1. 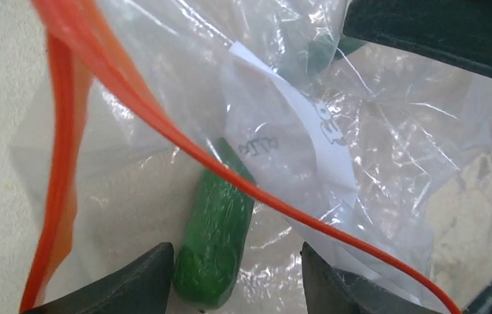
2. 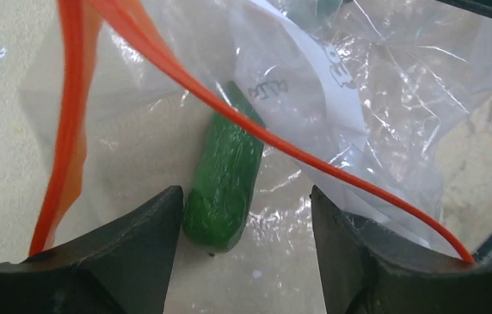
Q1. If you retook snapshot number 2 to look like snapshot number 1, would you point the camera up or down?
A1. Up

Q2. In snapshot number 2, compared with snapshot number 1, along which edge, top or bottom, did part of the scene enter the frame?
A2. Bottom

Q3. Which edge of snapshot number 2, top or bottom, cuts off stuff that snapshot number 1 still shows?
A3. Top

